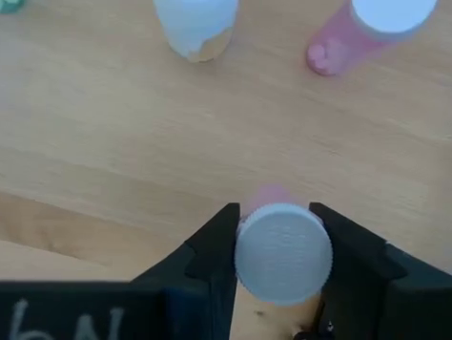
> Tap the white bottle at (194, 19) on its side farthest from the pale cap at (282, 253). Does it scoot left or right as the camera sees it?
right
> Does a push to the left in the image carry the white bottle at (194, 19) away from or toward the pale cap at (282, 253)?
away from
> Which side of the photo, bottom or top, should a crop start from so that the pale cap at (282, 253) disappears before the white bottle at (194, 19)?
bottom
